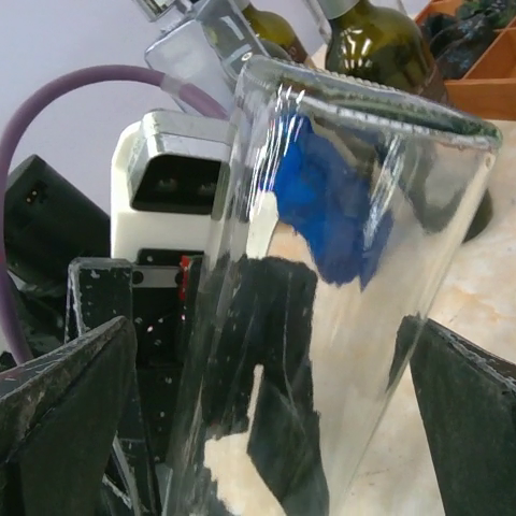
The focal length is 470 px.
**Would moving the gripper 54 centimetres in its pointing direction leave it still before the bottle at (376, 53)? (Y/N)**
N.

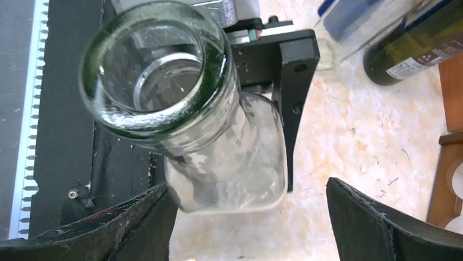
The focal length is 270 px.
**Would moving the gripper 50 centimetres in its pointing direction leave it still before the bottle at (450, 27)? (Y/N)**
N.

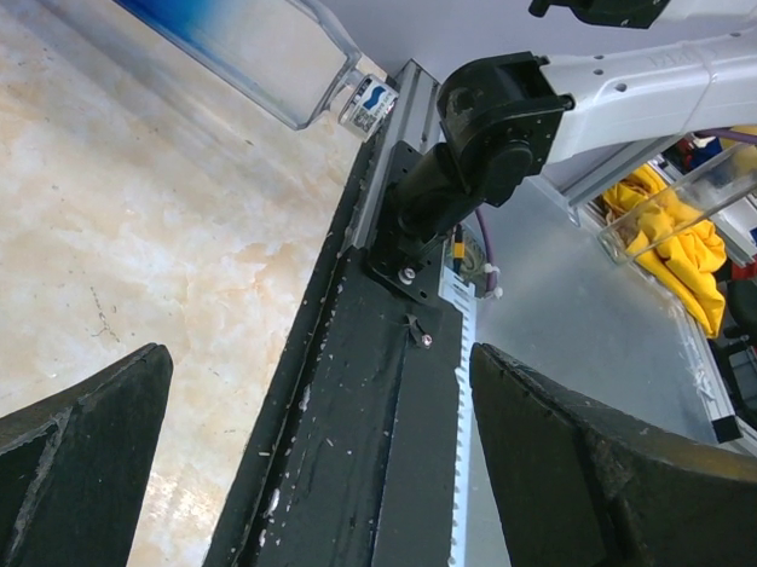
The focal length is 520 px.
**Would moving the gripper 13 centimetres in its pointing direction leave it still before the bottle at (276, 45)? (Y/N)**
Y.

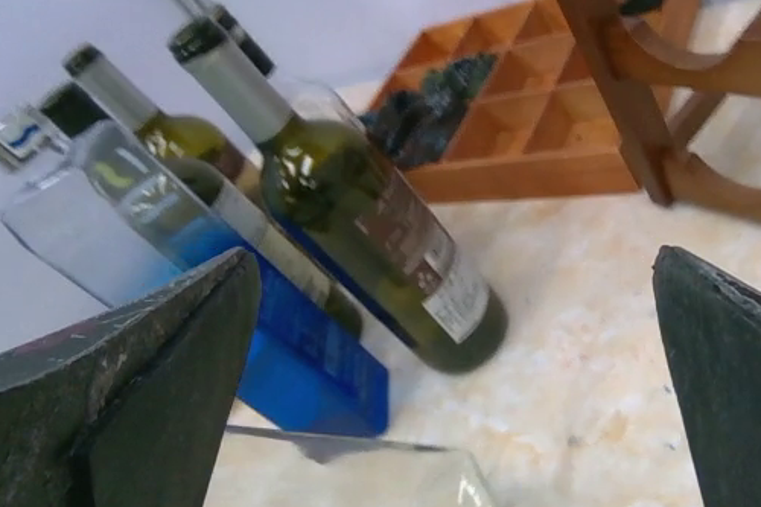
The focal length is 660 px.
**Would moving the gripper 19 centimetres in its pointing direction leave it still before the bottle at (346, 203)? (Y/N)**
N.

